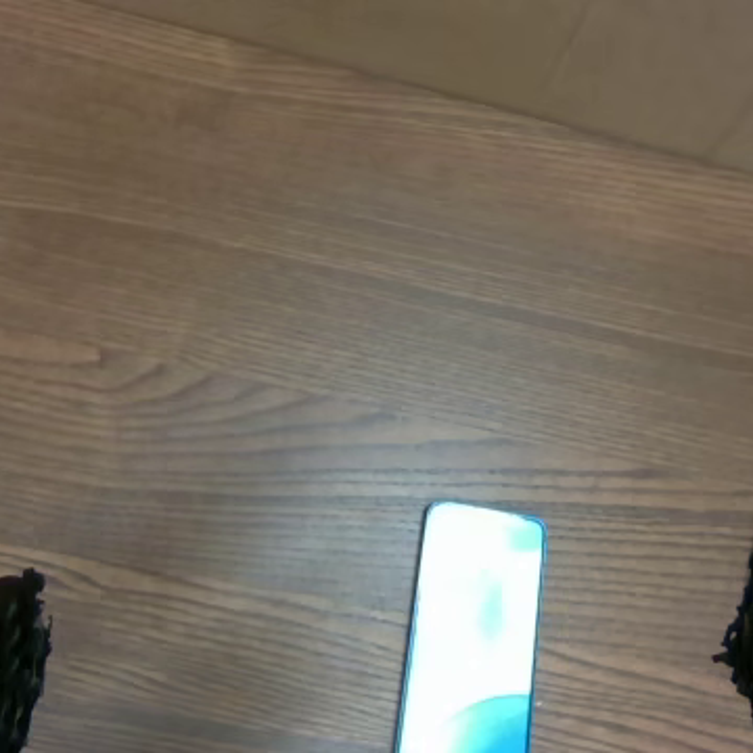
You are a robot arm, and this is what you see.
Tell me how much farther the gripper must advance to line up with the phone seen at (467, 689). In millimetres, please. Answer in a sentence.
The forward offset of the phone seen at (467, 689) from the gripper's fingertips along the gripper's pointing direction is 200 mm.
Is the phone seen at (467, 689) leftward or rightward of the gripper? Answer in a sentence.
To reach the phone seen at (467, 689), the hand has to go right.
